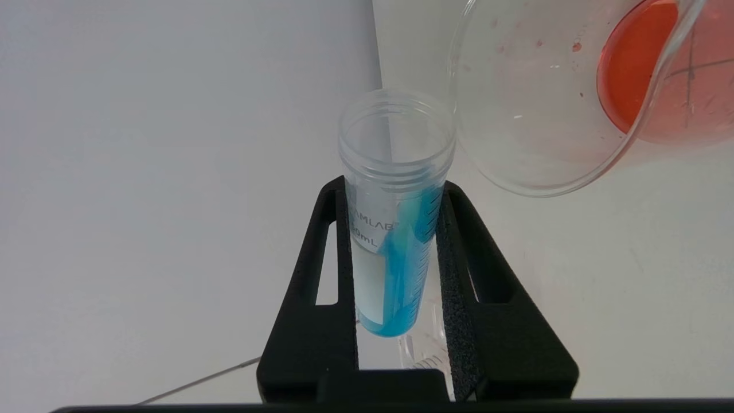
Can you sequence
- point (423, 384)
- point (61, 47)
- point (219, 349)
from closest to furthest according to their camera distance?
point (423, 384), point (61, 47), point (219, 349)

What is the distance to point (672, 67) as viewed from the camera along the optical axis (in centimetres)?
16.9

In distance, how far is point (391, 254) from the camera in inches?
4.82

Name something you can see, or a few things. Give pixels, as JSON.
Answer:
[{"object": "clear test tube", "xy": [390, 241]}, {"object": "glass beaker", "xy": [533, 103]}]

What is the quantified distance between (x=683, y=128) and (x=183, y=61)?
13.83 inches

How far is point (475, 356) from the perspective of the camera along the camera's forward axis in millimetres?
70

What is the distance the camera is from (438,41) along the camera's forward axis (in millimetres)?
336

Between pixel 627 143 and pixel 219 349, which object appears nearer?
pixel 627 143

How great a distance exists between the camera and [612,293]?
0.758 ft

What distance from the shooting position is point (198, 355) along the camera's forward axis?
0.35 metres

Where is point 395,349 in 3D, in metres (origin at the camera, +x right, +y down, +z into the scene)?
(0.039, 0.174, 0.443)

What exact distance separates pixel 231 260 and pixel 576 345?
0.30 metres

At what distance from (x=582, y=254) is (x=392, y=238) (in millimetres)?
189

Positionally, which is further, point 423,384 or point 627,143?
point 627,143

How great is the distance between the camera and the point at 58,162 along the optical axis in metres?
0.29

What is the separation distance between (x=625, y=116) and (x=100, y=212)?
37.4 centimetres

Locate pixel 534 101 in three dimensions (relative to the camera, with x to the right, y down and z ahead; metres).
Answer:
(0.120, -0.072, 0.257)

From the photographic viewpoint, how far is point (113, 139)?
0.30 meters
